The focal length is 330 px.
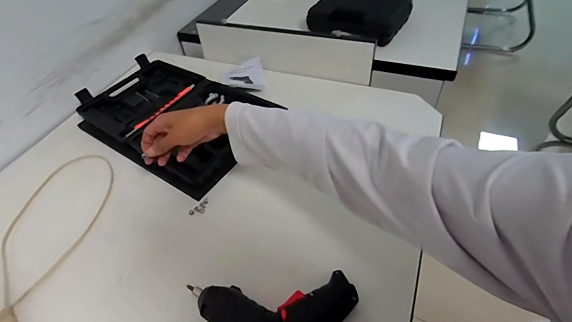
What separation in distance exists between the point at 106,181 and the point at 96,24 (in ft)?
1.362

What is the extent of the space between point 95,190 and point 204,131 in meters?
0.223

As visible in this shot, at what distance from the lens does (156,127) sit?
0.467m

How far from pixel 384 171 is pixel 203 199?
284 millimetres

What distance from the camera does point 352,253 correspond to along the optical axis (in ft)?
1.418

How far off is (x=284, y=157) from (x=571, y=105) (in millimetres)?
1508

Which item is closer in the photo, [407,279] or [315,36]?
[407,279]

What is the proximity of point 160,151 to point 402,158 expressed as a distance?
32.0 cm

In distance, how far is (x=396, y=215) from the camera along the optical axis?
33.5 centimetres

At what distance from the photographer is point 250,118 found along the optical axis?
41.3 centimetres

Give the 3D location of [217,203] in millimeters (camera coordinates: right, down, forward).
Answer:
(-102, 63, 494)

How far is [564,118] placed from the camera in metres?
1.425

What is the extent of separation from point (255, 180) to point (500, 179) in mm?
333

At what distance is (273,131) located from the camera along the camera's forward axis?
1.309 ft

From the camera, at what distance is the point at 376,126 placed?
359mm

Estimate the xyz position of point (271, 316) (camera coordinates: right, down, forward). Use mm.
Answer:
(-16, 165, 361)

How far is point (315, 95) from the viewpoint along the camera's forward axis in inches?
29.29

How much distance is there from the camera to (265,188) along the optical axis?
1.648ft

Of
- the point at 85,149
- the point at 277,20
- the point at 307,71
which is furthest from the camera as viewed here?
the point at 277,20

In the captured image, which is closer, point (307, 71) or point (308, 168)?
point (308, 168)

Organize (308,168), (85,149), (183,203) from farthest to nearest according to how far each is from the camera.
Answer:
1. (85,149)
2. (183,203)
3. (308,168)

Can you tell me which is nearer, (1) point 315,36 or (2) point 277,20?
(1) point 315,36

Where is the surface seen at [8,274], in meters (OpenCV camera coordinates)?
(-0.367, 0.149, 0.428)
